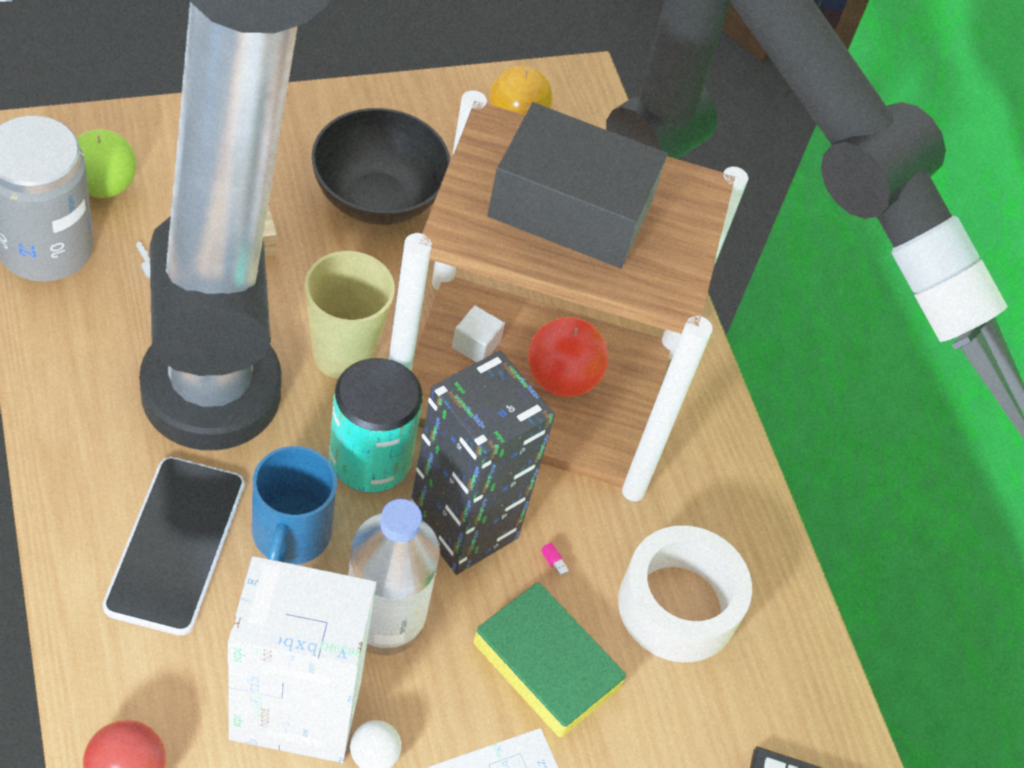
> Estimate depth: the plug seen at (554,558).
1.41 m
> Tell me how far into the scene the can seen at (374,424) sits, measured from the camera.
1.35 m
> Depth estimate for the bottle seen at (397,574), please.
1.25 m
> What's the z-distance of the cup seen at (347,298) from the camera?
1.49 m
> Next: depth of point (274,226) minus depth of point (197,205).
0.38 m
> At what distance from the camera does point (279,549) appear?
1.32 m
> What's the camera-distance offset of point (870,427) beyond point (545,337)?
0.54 m
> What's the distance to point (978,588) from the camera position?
1.81 m
